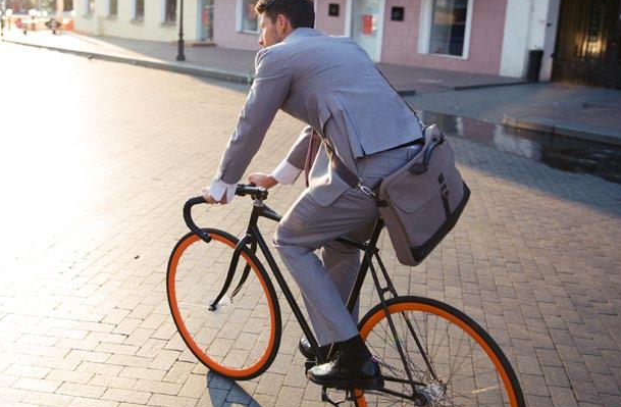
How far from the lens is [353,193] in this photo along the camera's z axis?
2.96 meters

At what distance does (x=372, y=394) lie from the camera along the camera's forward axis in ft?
10.8

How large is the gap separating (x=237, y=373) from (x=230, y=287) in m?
0.44

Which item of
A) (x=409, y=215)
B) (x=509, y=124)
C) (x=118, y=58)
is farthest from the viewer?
(x=118, y=58)

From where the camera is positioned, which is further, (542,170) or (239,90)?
(239,90)

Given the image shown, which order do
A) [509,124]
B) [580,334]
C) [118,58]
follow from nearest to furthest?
[580,334] → [509,124] → [118,58]

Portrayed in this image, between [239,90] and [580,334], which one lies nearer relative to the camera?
[580,334]

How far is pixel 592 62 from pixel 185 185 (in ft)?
49.4

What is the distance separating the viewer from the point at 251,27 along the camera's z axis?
31.0m

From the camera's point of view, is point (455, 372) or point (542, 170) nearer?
point (455, 372)

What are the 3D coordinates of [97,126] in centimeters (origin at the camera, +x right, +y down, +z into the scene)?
(-321, -115, 1153)

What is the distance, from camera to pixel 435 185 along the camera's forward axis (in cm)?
287

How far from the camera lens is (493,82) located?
2002 cm

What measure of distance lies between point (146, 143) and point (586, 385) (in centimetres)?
756

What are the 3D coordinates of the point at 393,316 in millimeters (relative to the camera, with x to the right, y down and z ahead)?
(334, 457, 3095)

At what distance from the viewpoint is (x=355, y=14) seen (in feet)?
84.8

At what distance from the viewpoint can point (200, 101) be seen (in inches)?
604

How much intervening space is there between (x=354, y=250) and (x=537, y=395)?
1.26 metres

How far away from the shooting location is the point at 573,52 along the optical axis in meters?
20.4

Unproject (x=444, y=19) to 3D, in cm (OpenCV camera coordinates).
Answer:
(399, -549, 2301)

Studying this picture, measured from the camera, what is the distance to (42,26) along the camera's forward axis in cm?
4632

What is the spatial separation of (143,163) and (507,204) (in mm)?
4159

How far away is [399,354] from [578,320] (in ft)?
6.99
